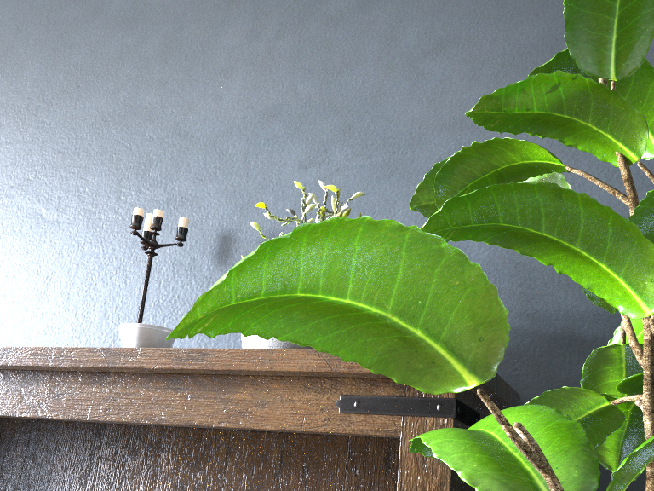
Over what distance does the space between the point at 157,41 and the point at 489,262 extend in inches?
50.5

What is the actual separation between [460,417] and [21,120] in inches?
73.2

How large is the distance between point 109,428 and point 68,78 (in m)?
1.16

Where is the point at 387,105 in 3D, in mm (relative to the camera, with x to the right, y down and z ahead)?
(157, -360, 1946)

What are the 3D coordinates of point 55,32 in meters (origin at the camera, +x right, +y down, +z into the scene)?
(-0.89, -0.70, 2.55)

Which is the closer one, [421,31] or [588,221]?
[588,221]

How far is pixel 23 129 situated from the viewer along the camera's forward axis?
96.6 inches

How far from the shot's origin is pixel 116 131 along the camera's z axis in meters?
2.29

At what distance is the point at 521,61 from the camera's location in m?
1.83

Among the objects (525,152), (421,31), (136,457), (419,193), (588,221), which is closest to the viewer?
(588,221)

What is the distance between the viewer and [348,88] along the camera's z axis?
201 cm

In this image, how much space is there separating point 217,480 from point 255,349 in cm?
56

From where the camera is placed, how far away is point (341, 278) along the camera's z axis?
51 cm

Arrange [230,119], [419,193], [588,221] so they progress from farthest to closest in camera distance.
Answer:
[230,119]
[419,193]
[588,221]

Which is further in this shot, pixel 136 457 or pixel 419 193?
pixel 136 457

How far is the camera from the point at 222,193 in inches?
81.0

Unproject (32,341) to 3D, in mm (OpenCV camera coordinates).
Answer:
(-821, 268, 2147)

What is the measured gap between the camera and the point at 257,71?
2155 millimetres

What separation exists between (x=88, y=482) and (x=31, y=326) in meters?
0.53

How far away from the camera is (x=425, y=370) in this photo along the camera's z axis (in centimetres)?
60

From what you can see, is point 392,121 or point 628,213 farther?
point 392,121

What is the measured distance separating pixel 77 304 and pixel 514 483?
5.68 feet

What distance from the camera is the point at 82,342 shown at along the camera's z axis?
208 cm
